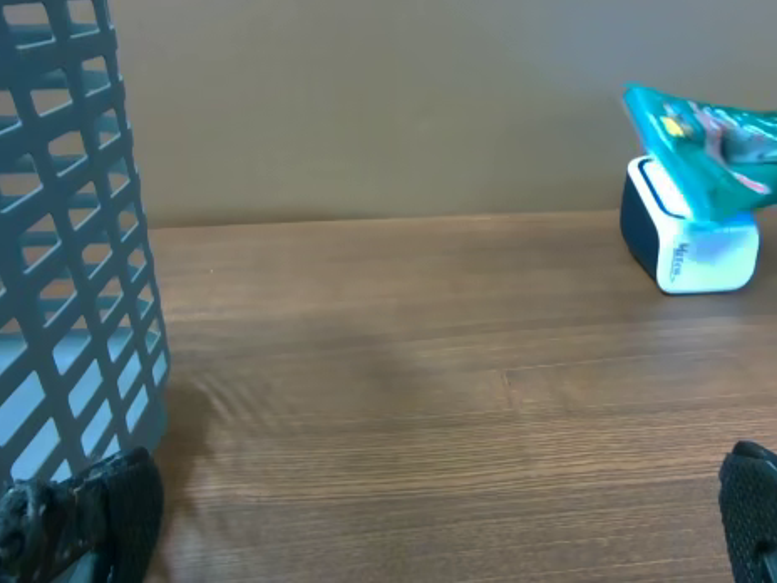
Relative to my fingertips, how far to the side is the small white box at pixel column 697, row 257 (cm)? Estimate: 21.0 centimeters right.
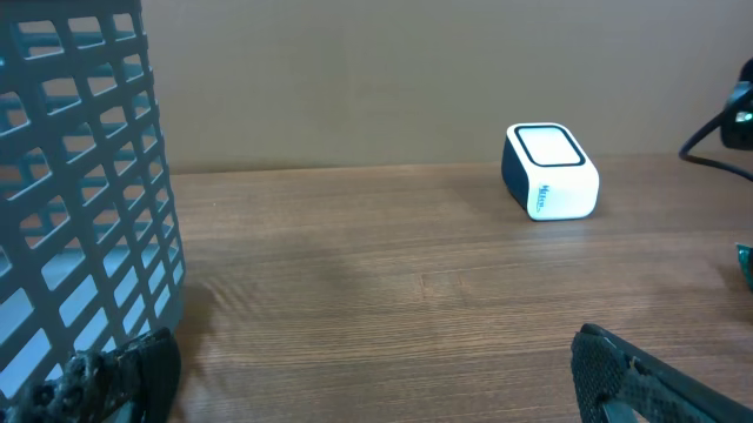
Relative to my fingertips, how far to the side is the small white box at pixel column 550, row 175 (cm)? Estimate: 20.2 centimeters right.
